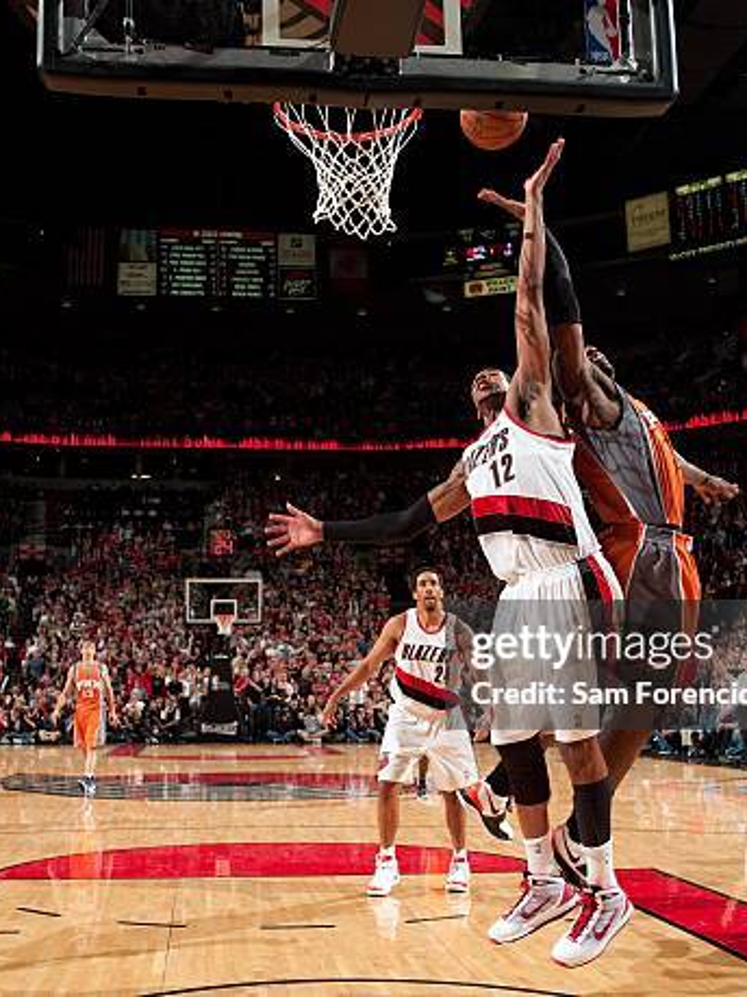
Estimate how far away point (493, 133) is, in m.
5.34
